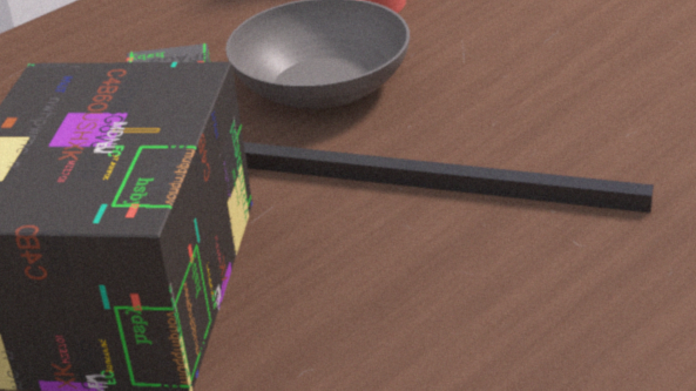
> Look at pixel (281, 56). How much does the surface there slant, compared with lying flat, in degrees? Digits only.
37
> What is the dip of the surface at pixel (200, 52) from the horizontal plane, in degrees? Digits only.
1
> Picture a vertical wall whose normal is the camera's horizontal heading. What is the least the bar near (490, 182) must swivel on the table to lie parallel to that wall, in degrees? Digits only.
17
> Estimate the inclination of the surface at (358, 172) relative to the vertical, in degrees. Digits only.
0
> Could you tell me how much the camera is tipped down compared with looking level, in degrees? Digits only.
36
